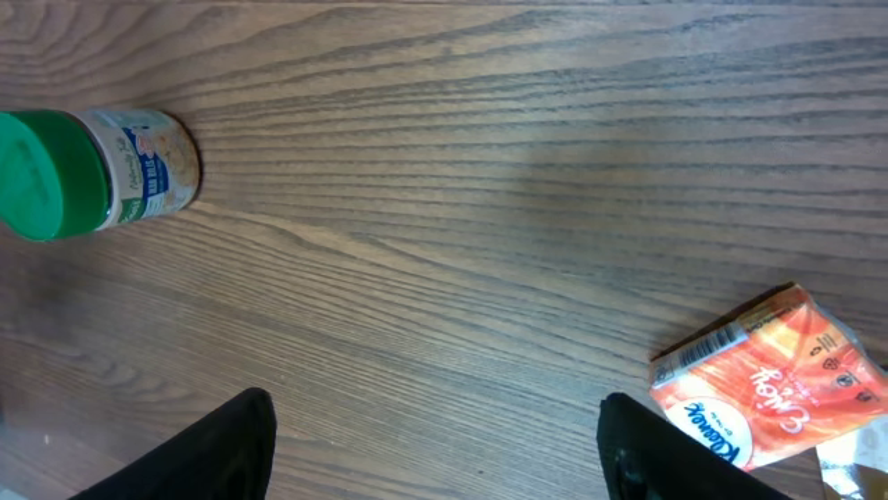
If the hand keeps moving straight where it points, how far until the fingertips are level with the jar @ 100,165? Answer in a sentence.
The approach-axis offset between the TCP and the jar @ 100,165 is 14.9 cm.
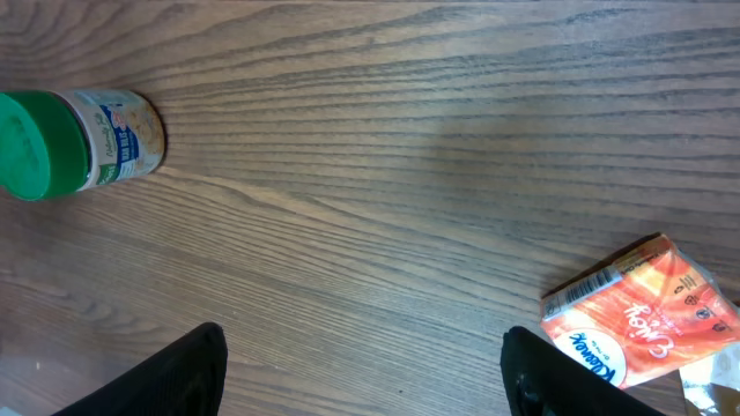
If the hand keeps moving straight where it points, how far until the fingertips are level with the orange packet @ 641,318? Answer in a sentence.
The approach-axis offset between the TCP and the orange packet @ 641,318 is 7.2 cm.
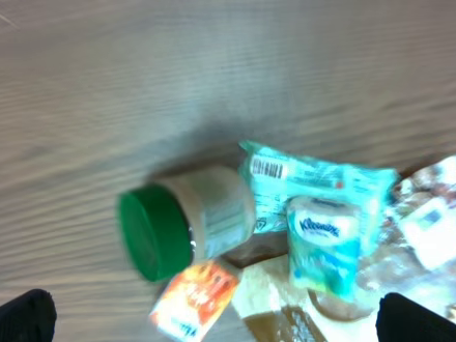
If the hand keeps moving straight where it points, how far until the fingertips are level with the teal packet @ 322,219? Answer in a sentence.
The approach-axis offset between the TCP and the teal packet @ 322,219 is 12.6 cm.
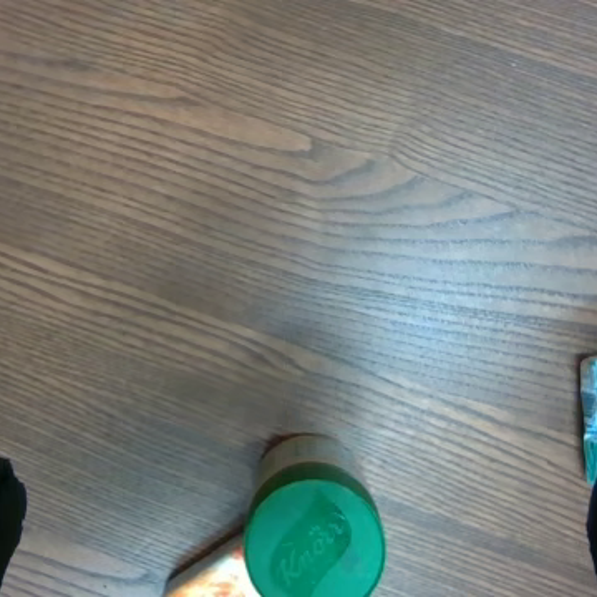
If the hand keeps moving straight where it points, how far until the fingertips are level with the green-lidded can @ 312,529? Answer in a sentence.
The approach-axis offset between the TCP and the green-lidded can @ 312,529 is 10.2 cm.
